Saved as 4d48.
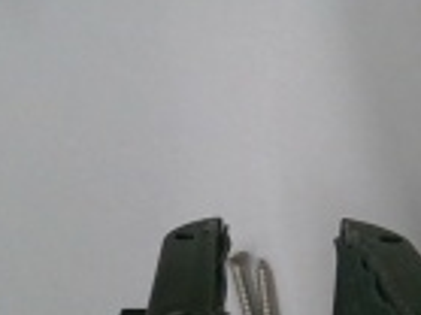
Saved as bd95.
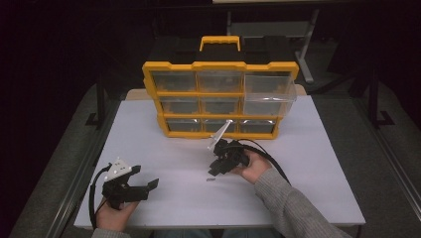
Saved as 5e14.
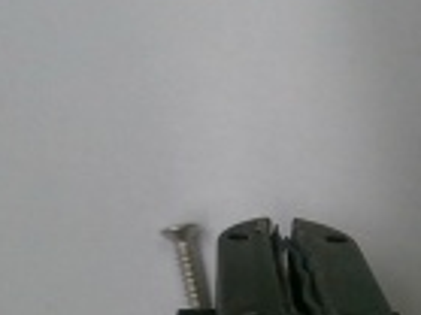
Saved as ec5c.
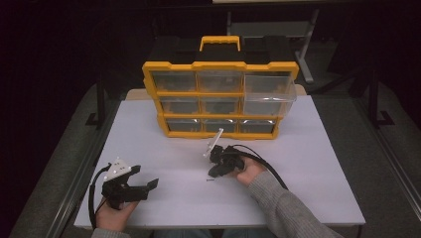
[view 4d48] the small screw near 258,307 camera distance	15.0 centimetres
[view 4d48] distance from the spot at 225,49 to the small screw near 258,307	7.0 centimetres
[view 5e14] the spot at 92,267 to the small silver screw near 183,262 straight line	1.7 centimetres
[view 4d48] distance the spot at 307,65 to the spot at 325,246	4.8 centimetres
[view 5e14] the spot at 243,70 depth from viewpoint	13.0 centimetres
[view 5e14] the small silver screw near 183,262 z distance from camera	11.9 centimetres
